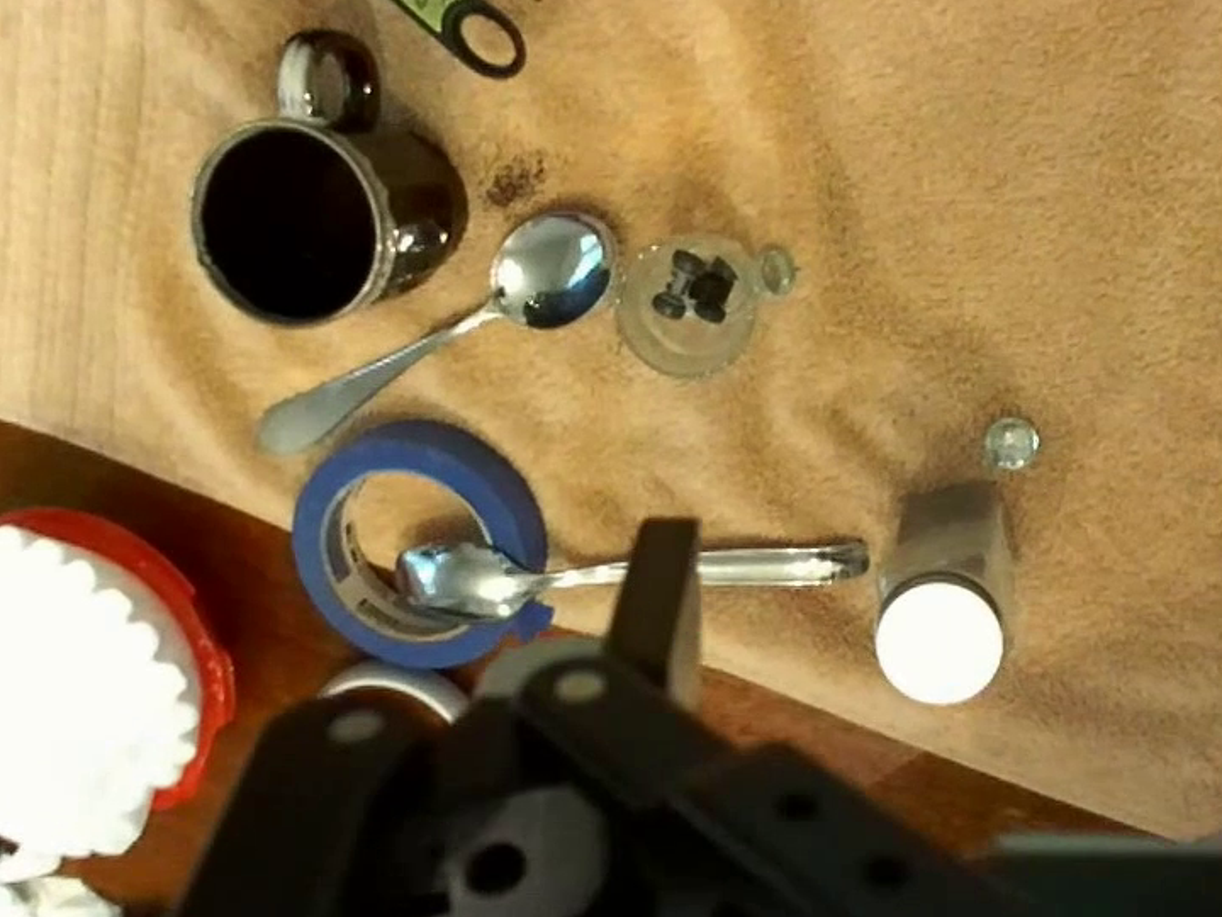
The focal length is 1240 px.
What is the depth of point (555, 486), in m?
0.54
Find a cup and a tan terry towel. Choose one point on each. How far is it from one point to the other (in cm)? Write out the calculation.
Cup: pixel (328, 209), depth ~ 46.1 cm
Tan terry towel: pixel (1075, 65), depth ~ 45.5 cm
Gap across the image ~ 28.0 cm
Depth gap = 46.1 - 45.5 = 0.6 cm
Total distance = sqrt(gap across the image**2 + depth gap**2) = sqrt(28.0**2 + 0.6**2) = 28.0 cm
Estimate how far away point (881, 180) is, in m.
0.48
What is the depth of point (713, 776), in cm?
9.5
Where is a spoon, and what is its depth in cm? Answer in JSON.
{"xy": [554, 255], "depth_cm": 48.8}
